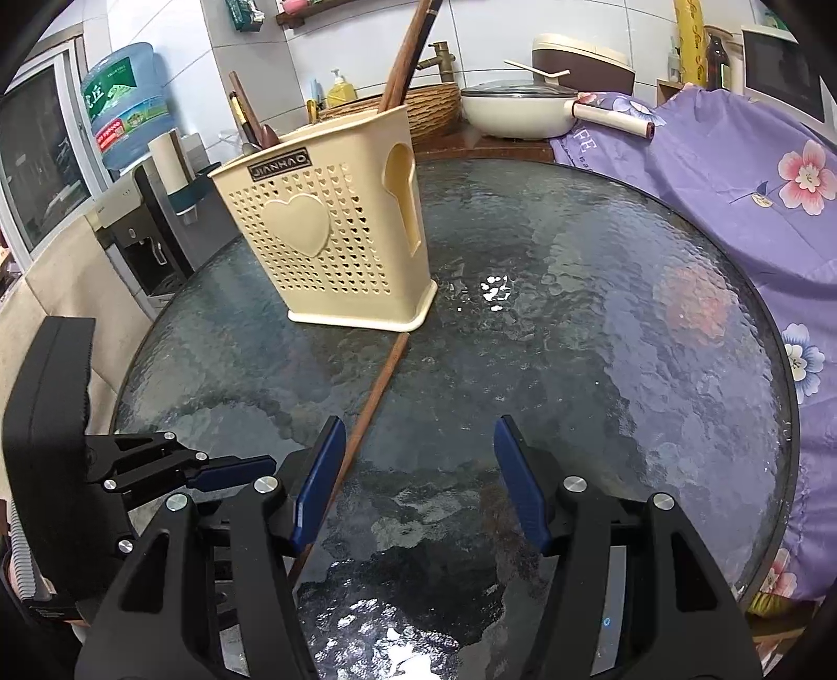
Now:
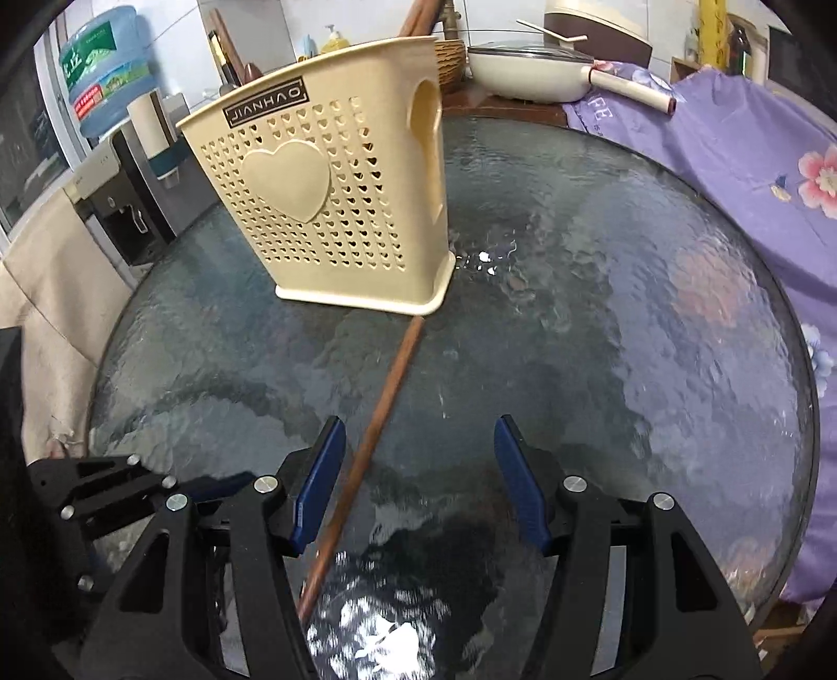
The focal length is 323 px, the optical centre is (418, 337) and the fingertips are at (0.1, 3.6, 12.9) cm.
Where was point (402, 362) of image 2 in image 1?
[389, 372]
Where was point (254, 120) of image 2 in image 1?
[272, 177]
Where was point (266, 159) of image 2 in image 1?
[281, 207]
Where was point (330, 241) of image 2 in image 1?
[332, 272]
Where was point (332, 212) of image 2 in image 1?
[332, 248]
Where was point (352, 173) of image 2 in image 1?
[345, 219]
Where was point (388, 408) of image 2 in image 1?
[377, 408]
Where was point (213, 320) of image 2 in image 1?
[233, 340]
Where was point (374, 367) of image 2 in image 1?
[367, 377]
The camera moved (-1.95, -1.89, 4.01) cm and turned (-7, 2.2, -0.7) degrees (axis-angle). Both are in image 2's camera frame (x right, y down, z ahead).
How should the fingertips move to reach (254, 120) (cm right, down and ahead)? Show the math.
Match in image 1: (272, 177)
Lens distortion: too large to triangulate
Estimated depth ≈ 11.2 cm
Right of the camera ≈ -7.7 cm
Down from the camera ≈ -10.3 cm
Offset = (right, down, depth) - fingertips = (-7.7, -10.3, 11.2) - (0.1, 3.6, 12.9) = (-7.8, -13.9, -1.7) cm
If I closed now, would that point be between the fingertips? no
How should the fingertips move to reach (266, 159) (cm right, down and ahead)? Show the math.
Match in image 1: (281, 207)
Lens distortion: too large to triangulate
Estimated depth ≈ 13.1 cm
Right of the camera ≈ -7.6 cm
Down from the camera ≈ -9.0 cm
Offset = (right, down, depth) - fingertips = (-7.6, -9.0, 13.1) - (0.1, 3.6, 12.9) = (-7.7, -12.6, 0.2) cm
If I closed now, would that point be between the fingertips? no
